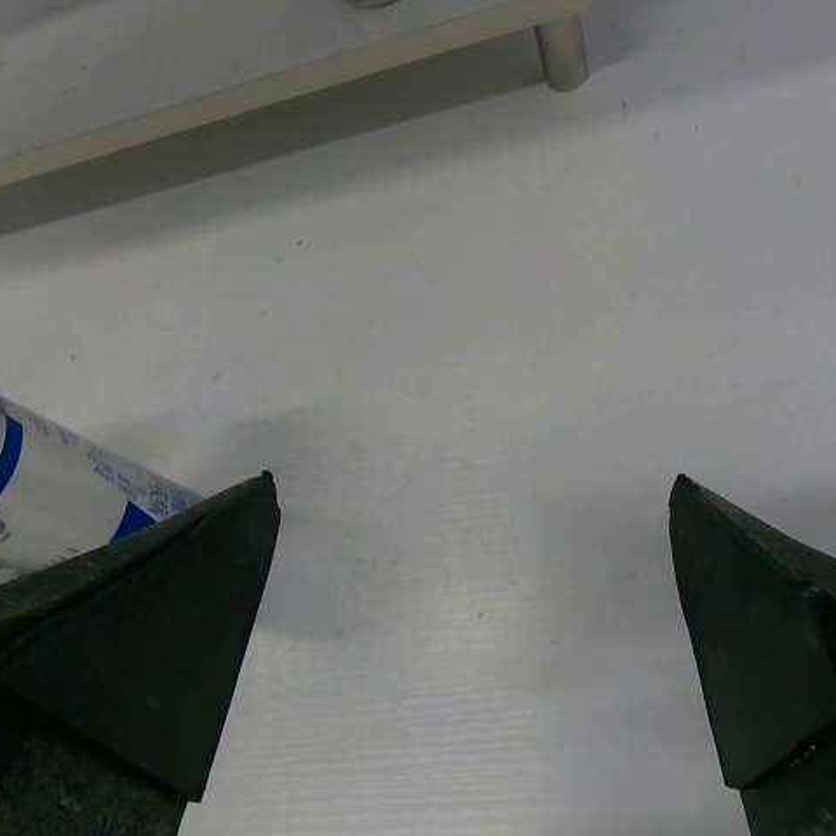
The approach depth from the fingertips to the can at pixel (21, 495) is about four centimetres.
The side-to-side move that centers the gripper on the can at pixel (21, 495) is fifteen centimetres to the left.
